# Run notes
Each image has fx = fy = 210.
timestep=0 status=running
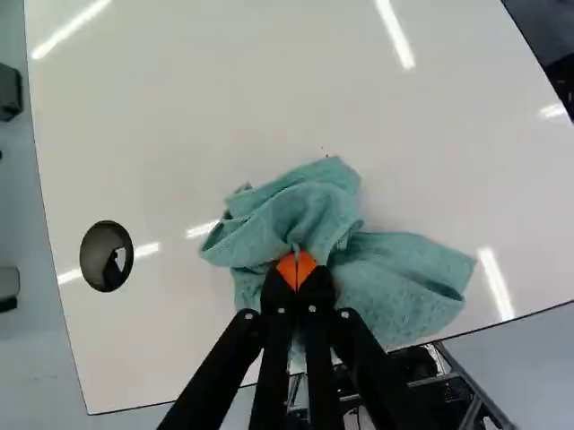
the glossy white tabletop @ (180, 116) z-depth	24.6cm
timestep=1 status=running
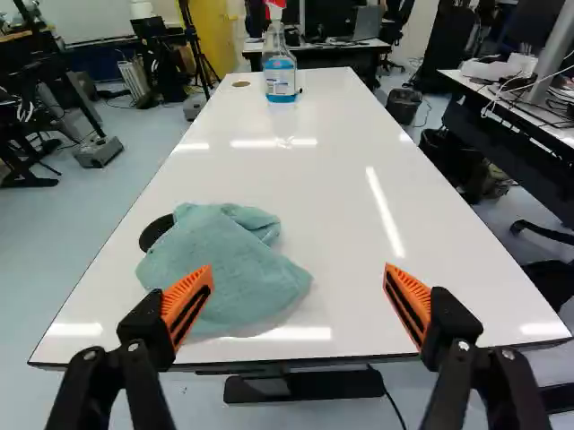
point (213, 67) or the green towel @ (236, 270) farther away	Point (213, 67)
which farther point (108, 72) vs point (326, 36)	Point (108, 72)
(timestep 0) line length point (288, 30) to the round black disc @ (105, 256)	33.3cm
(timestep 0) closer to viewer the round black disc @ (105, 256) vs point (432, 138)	Point (432, 138)
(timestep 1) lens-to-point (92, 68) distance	356.8cm
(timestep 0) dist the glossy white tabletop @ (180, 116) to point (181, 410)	27.0cm
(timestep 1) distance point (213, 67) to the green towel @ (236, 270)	442.5cm
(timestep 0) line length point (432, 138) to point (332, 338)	19.0cm
